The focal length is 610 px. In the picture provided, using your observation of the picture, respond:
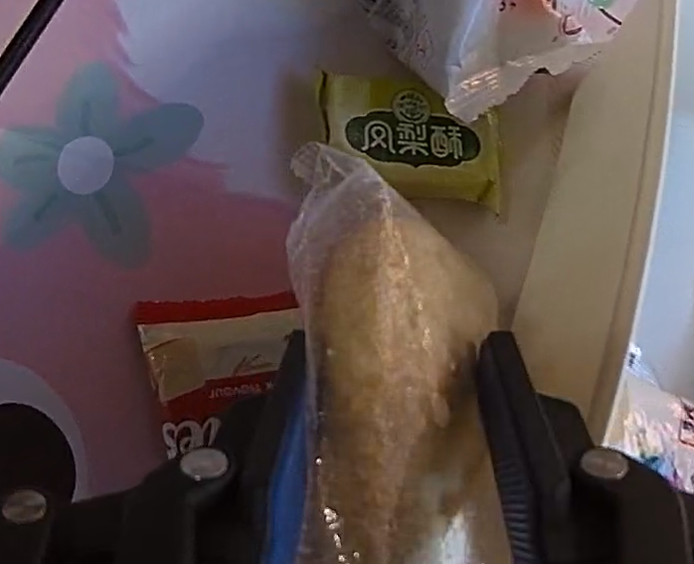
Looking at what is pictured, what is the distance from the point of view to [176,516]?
7.4 centimetres

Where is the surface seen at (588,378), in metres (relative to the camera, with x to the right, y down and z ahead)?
(0.051, 0.022, 0.121)

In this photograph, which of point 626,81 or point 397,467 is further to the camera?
point 626,81

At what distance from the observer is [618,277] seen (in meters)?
0.123

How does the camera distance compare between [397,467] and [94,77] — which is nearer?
[397,467]

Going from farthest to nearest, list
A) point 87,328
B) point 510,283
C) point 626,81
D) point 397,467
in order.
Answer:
point 510,283 → point 87,328 → point 626,81 → point 397,467

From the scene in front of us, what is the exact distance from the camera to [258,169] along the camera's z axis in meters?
0.202

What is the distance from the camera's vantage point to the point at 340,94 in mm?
194

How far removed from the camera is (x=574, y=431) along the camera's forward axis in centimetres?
9.2

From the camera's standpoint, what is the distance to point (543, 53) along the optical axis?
18.8 cm

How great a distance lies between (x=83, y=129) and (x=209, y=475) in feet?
0.516

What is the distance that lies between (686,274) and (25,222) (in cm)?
24.7

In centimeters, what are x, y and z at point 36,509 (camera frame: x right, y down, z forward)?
(-4.4, 3.3, 7.4)

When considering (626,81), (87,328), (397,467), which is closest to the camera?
(397,467)

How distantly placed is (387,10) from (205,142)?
0.259 ft

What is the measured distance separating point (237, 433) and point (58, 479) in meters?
0.116

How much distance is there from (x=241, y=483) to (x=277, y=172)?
137mm

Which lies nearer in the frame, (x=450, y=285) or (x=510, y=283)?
(x=450, y=285)

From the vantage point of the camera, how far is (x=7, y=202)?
18.8cm

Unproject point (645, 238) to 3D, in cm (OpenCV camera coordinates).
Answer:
(6.3, -0.8, 11.7)

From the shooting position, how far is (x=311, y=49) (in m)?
0.214

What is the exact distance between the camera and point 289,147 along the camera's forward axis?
0.205 meters

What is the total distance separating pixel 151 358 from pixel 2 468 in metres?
0.068
